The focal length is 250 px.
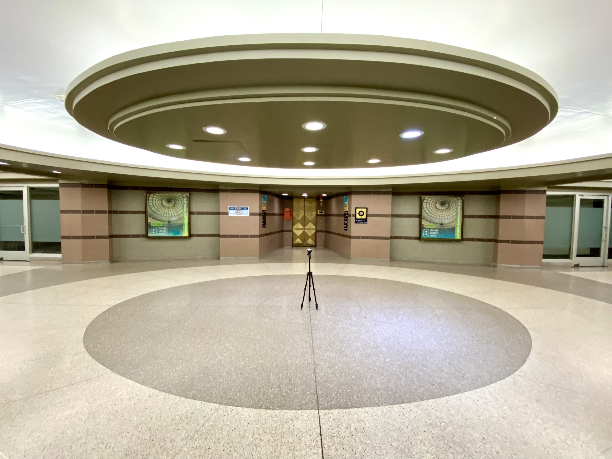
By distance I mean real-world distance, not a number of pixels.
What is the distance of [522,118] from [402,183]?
5.75m

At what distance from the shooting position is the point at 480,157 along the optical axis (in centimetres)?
792

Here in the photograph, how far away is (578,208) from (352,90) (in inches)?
492

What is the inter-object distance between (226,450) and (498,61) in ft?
13.0

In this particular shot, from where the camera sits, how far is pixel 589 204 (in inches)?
403

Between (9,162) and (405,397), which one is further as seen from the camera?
(9,162)

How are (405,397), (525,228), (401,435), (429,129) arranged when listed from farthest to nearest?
(525,228) → (429,129) → (405,397) → (401,435)

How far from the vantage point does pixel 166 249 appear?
10117 millimetres

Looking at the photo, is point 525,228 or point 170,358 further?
point 525,228

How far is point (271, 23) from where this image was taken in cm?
285

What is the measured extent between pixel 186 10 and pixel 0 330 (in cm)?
514

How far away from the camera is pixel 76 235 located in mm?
8938

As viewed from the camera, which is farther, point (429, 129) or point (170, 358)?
point (429, 129)

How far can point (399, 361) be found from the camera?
3041 millimetres

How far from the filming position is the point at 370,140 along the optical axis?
4.33 metres

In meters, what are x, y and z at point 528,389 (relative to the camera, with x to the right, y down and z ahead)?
(2.27, 1.63, 2.57)

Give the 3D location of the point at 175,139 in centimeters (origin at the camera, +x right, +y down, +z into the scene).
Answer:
(-226, -157, 439)

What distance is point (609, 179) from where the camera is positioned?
8.76 m

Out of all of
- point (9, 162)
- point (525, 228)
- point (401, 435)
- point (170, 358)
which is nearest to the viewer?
point (401, 435)

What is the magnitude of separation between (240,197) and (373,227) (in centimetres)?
558

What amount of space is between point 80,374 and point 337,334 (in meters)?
3.08

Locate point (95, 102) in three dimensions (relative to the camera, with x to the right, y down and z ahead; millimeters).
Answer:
(-2524, -1516, 3027)

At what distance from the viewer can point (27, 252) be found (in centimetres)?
981
